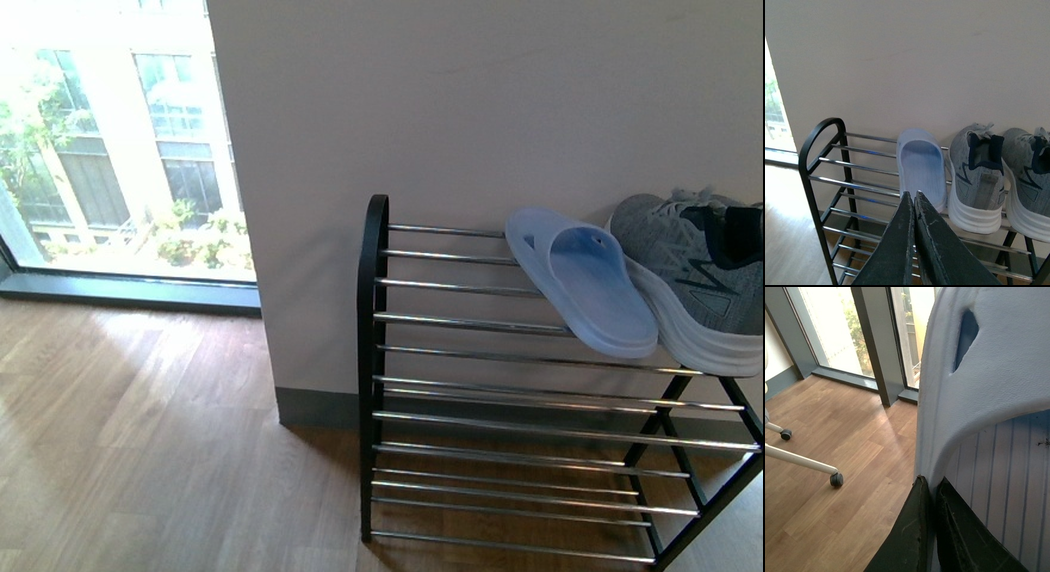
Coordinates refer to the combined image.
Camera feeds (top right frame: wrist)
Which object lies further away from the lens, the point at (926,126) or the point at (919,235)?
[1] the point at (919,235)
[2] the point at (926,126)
2

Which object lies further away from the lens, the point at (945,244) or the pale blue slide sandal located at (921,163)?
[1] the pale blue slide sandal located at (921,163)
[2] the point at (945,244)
1

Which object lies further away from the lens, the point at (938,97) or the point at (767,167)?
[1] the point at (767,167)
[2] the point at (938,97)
1

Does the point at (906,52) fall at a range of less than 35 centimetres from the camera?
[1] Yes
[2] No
2

